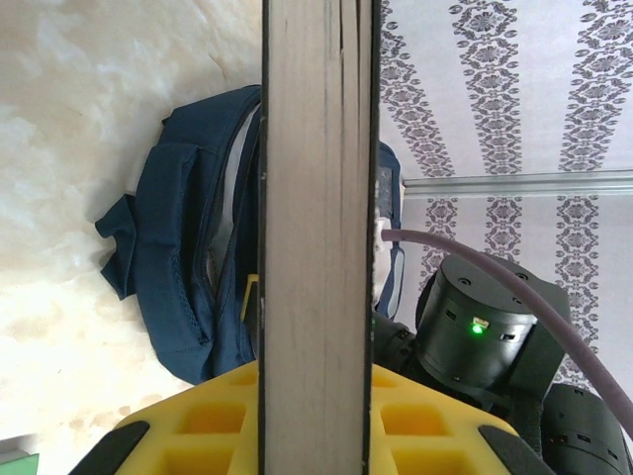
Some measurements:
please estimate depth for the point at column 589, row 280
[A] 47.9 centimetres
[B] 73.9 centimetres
[B] 73.9 centimetres
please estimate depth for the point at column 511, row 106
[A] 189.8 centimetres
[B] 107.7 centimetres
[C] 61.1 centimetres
[C] 61.1 centimetres
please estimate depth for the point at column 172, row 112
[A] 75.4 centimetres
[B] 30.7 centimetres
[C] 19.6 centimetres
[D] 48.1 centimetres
[B] 30.7 centimetres
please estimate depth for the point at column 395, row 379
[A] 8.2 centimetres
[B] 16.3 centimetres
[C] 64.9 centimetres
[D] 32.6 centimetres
[A] 8.2 centimetres
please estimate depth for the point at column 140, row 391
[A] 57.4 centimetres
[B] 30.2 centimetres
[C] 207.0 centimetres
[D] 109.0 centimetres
[B] 30.2 centimetres
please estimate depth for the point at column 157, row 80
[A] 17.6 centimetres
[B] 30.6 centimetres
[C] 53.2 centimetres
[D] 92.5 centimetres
[B] 30.6 centimetres
